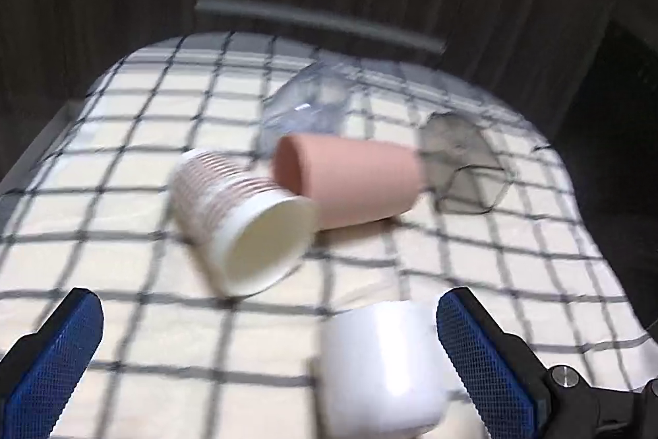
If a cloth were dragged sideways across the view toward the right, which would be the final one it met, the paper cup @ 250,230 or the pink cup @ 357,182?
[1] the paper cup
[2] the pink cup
2
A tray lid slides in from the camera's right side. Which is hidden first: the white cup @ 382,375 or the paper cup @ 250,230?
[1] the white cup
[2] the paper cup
1
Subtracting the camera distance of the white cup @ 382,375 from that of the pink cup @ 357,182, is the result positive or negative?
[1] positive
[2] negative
1
